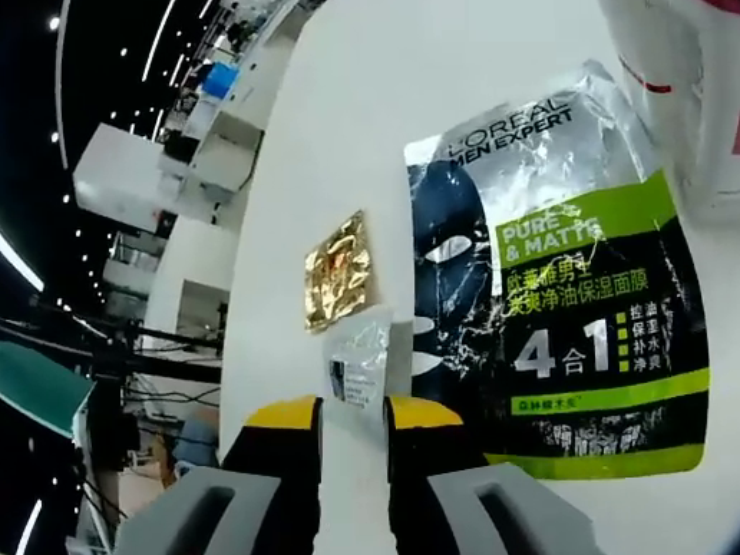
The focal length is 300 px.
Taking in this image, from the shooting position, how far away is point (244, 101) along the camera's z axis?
7.023 feet

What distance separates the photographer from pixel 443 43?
0.543 ft

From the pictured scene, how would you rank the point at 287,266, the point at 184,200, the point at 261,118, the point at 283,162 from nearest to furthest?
the point at 287,266 < the point at 283,162 < the point at 261,118 < the point at 184,200

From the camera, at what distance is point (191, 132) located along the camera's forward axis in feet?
8.274

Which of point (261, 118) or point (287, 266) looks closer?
point (287, 266)

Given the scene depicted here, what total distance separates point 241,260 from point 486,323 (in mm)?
314

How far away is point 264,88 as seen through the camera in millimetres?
2050

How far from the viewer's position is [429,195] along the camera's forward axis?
0.145 metres

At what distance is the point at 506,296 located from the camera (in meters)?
0.103

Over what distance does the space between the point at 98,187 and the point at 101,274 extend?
184.0 cm

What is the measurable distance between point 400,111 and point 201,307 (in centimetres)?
199.3

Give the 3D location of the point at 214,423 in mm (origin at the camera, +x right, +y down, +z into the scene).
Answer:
(-739, 720, 1208)

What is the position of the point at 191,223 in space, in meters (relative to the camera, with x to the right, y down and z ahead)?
(-1.085, -0.326, 1.602)

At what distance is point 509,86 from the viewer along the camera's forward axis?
0.400 feet

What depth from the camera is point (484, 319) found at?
108 millimetres

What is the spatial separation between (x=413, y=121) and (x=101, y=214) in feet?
16.918

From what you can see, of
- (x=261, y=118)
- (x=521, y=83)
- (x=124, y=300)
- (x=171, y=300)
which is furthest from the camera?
(x=124, y=300)

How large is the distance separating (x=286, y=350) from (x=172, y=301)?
167.0cm

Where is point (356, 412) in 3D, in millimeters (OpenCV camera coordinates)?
(-6, 71, 149)

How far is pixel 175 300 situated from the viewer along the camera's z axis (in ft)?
4.916

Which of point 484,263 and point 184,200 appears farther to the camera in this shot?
point 184,200

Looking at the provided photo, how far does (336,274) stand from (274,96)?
2.599 m
